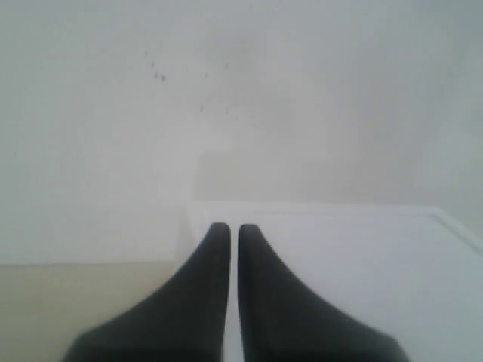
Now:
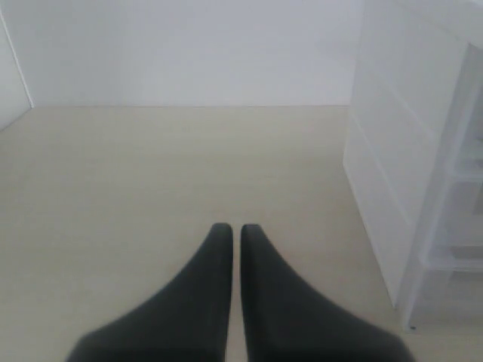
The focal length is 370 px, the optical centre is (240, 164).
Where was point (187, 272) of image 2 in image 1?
on the gripper
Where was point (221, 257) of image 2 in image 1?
on the gripper
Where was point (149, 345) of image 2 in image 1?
on the gripper
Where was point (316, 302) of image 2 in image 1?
on the gripper
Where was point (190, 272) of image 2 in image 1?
on the gripper
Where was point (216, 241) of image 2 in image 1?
on the gripper
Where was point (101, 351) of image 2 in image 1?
on the gripper
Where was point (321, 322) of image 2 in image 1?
on the gripper
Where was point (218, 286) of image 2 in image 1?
on the gripper
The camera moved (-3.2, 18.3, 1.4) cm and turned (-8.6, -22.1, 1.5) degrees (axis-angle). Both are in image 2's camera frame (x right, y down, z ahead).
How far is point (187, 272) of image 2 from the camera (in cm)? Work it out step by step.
Same point in image 1: it moves with the camera, so can't triangulate
Estimated depth ≈ 8.6 cm
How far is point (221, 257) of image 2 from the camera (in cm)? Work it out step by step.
Same point in image 1: it moves with the camera, so can't triangulate
Estimated depth ≈ 9.3 cm
